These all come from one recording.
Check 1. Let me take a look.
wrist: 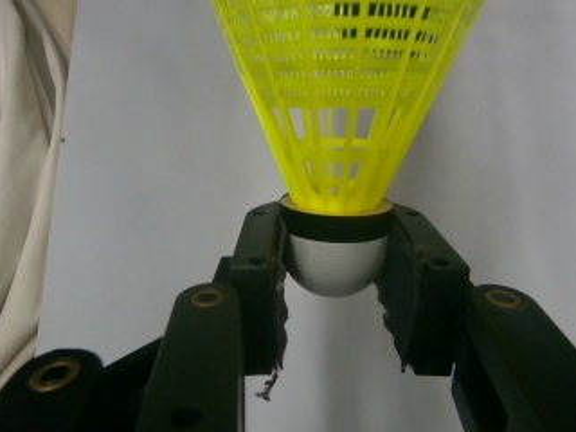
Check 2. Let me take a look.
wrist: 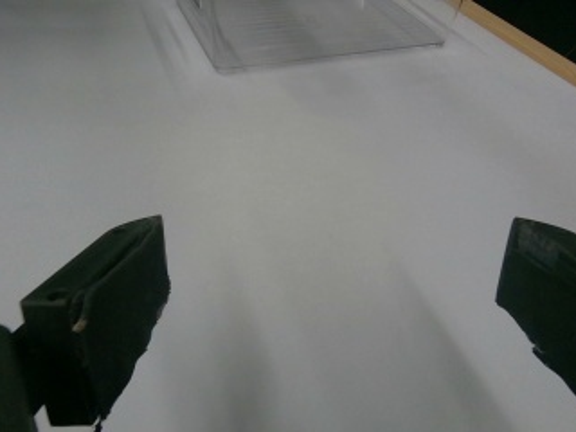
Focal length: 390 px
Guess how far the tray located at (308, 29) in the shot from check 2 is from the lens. approximately 39.7 centimetres
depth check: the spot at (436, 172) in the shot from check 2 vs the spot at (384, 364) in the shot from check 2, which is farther the spot at (436, 172) in the shot from check 2
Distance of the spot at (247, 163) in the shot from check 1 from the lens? approximately 20.6 centimetres
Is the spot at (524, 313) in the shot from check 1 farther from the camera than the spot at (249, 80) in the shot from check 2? nope
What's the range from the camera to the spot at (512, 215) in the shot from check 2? approximately 25.3 centimetres
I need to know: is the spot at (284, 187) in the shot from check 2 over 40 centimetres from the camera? nope
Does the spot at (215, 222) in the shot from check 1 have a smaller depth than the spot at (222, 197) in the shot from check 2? yep
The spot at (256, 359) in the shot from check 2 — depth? approximately 17.9 centimetres
